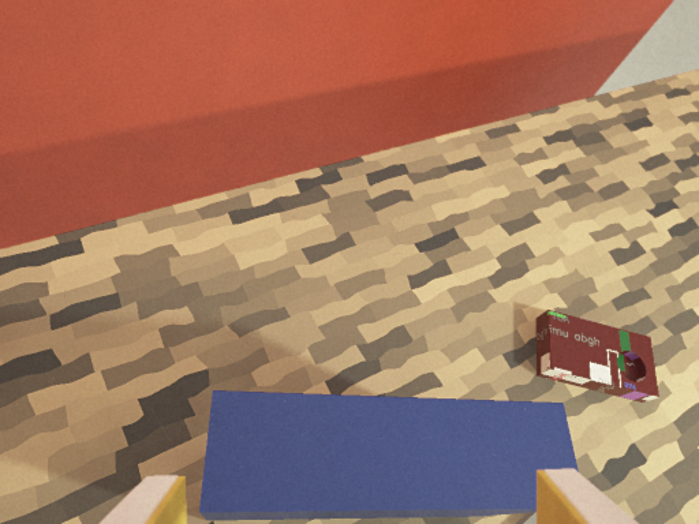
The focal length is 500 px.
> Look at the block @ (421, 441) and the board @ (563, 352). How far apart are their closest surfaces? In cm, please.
8
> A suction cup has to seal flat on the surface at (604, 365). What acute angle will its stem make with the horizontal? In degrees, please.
90
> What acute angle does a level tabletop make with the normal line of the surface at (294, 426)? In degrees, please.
90
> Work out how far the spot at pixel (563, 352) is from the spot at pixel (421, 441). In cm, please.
19
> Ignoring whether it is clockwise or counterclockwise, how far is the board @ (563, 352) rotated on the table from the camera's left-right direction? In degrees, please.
10
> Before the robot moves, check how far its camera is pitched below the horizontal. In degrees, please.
59
